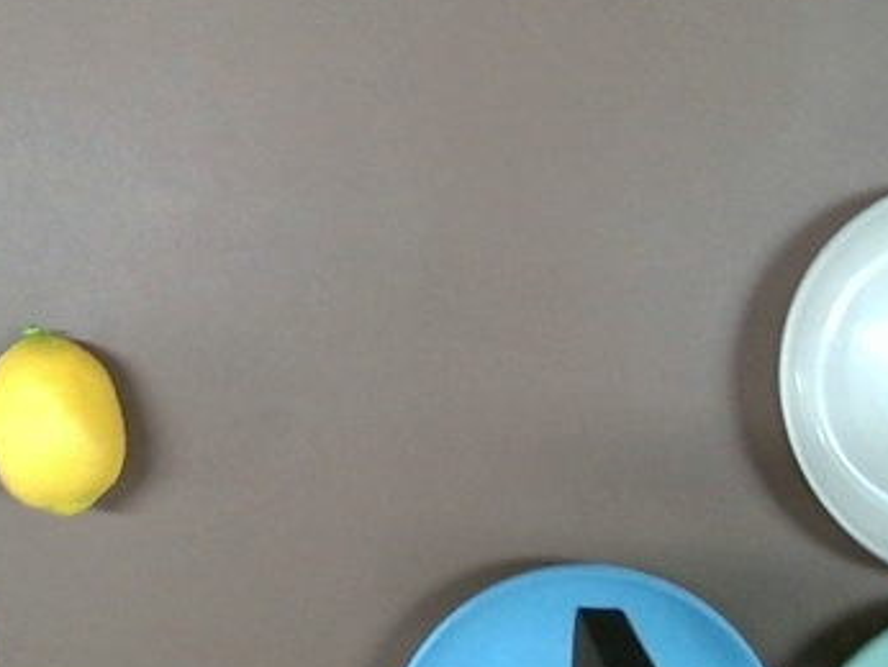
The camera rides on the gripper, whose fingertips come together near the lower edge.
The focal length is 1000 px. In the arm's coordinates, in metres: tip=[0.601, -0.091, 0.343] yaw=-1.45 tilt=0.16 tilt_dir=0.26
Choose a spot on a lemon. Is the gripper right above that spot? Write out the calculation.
Lemon: at (55, 422)
Spot straight below the gripper: (342, 448)
Error right in the picture ≈ -0.123 m
Error up in the picture ≈ 0.021 m
Picture right, in the arm's axes = (cos(yaw), sin(yaw)) = (cos(-1.45), sin(-1.45)) = (0.121, -0.993)
Picture up, in the arm's axes = (-sin(yaw), cos(yaw)) = (0.993, 0.121)
Move = error right × picture right + error up × picture up = -0.123 × (0.121, -0.993) + 0.021 × (0.993, 0.121) = (0.006, 0.125) m
New position = tip + move = (0.601, -0.091) + (0.006, 0.125) = (0.607, 0.034) m
Length of the move = √(0.006² + 0.125²) = 0.125 m
Lined up (within 0.02 m)? 0.125 ≥ 0.02, so no
